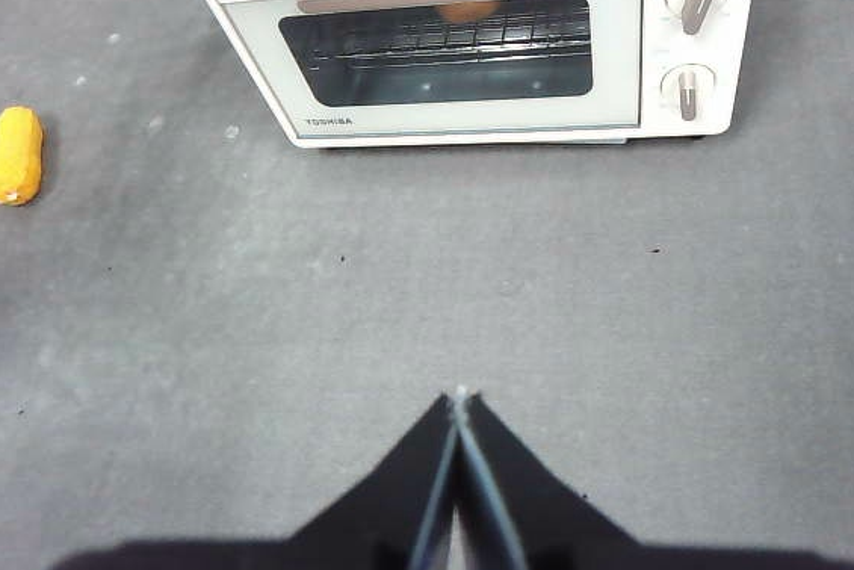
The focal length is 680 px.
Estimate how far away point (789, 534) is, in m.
0.39
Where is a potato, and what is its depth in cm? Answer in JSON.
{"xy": [466, 9], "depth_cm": 46.1}
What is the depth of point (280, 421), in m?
0.49
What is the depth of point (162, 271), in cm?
58.9
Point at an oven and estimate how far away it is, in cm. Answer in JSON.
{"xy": [632, 53], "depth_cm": 47.0}
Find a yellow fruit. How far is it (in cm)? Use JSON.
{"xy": [14, 154], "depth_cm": 65.8}
